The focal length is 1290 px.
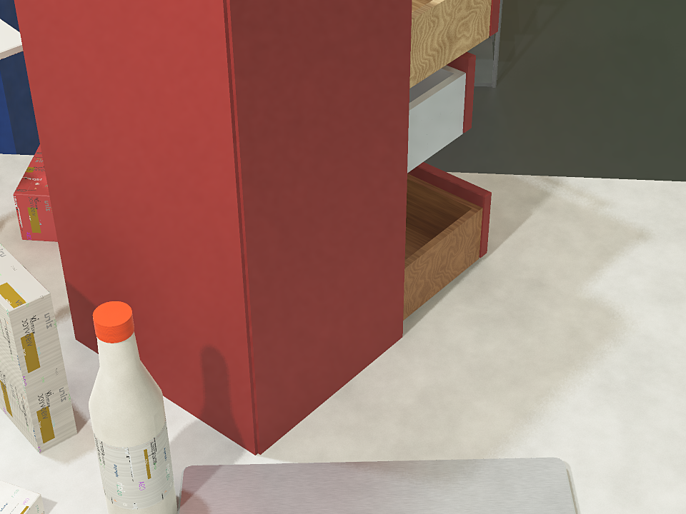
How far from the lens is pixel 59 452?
1.193 meters

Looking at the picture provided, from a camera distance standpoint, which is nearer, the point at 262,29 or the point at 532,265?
the point at 262,29

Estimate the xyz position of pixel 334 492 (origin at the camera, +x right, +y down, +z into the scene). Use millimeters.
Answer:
(-8, 207, 1137)

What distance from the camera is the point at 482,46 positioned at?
3.058 meters

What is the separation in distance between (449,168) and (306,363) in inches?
60.21

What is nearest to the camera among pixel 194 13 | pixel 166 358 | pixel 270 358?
pixel 194 13

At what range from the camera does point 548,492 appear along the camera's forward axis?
1.135m

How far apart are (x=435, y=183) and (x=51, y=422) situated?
0.482 metres

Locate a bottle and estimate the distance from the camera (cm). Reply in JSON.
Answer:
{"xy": [128, 421], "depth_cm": 102.6}

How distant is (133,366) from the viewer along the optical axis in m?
1.014

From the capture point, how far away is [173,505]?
3.663 feet

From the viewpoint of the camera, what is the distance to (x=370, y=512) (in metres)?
1.118

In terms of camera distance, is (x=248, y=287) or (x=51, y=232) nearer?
(x=248, y=287)

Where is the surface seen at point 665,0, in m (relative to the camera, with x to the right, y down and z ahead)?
(0.812, -0.647, 3.255)

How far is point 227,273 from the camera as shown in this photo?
3.511 ft

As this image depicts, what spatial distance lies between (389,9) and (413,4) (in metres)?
0.207

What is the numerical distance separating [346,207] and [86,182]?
0.233m

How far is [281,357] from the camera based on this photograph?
1.150 m
